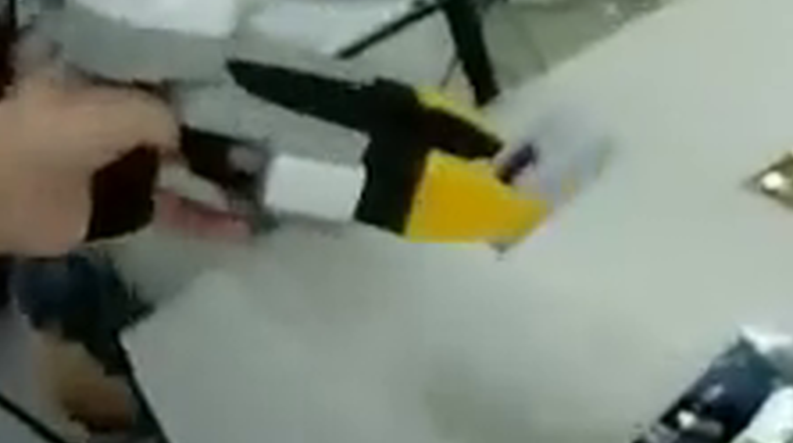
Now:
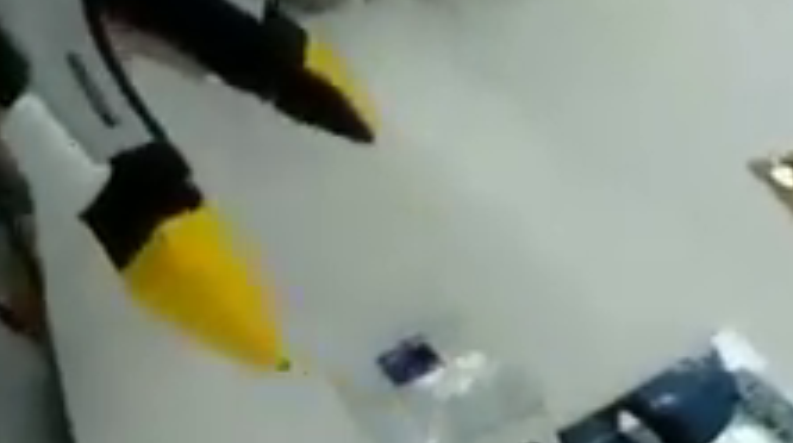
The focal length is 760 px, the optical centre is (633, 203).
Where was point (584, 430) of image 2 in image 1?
[653, 436]
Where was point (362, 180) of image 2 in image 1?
[423, 308]
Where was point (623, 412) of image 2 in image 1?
[681, 412]
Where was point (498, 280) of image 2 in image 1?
[555, 347]
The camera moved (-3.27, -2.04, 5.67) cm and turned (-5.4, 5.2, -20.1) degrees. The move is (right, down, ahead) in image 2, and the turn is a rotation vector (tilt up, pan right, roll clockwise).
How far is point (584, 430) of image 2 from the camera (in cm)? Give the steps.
Same point in image 1: (653, 436)
Lens distortion: too large to triangulate
Depth: about 27.2 cm
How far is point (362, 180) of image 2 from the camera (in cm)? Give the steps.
Same point in image 1: (423, 308)
Lens distortion: too large to triangulate
Depth: about 38.6 cm
